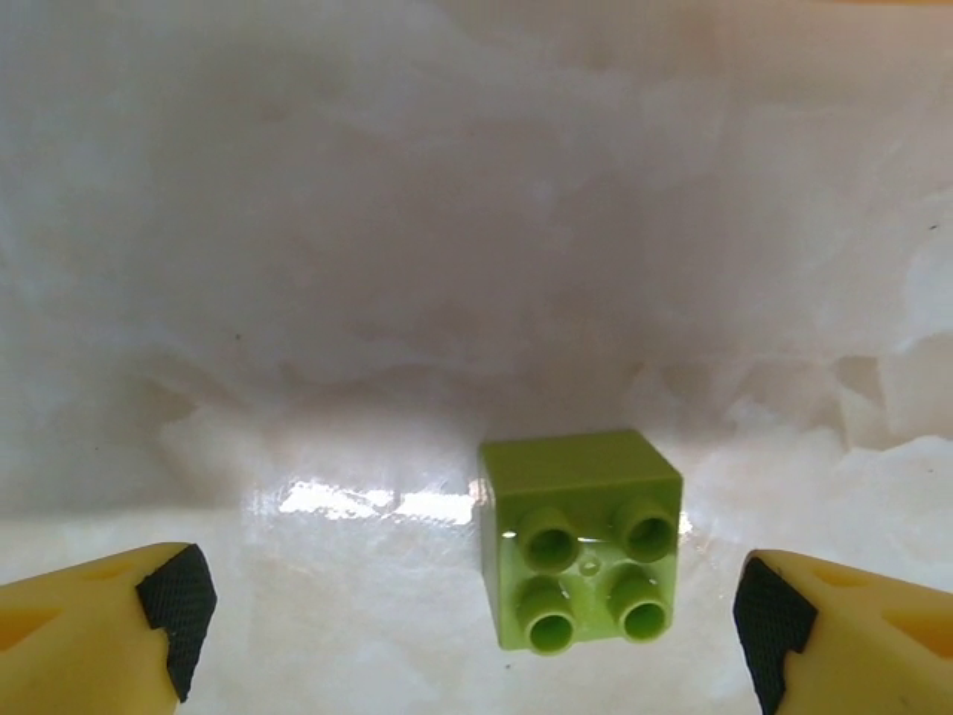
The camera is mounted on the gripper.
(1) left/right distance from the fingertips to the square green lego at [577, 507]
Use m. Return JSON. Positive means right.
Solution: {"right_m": 0.017}
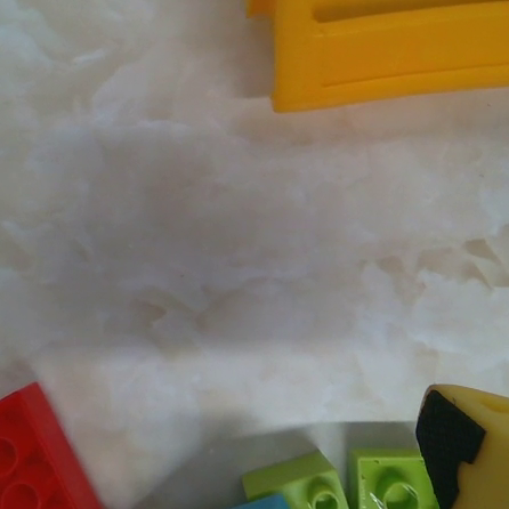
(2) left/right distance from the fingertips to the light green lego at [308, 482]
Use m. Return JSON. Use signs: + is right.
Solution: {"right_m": 0.037}
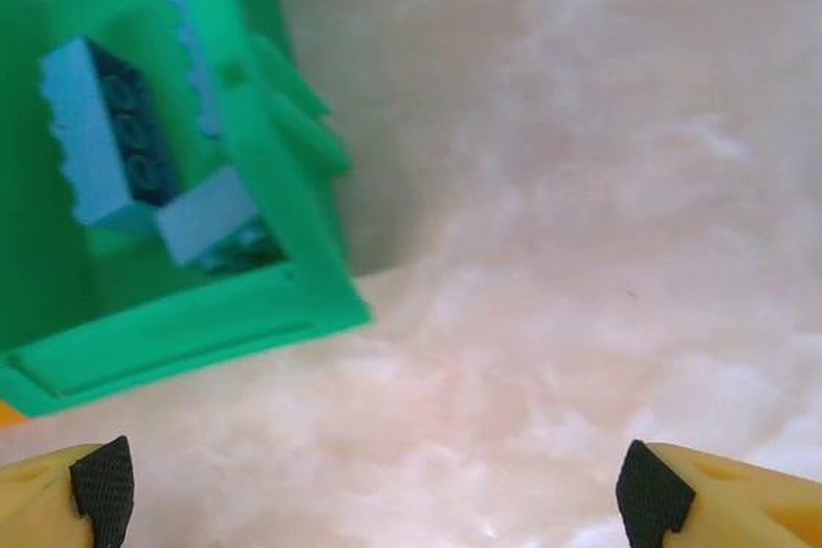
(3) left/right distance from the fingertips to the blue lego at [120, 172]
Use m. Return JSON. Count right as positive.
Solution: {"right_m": -0.080}
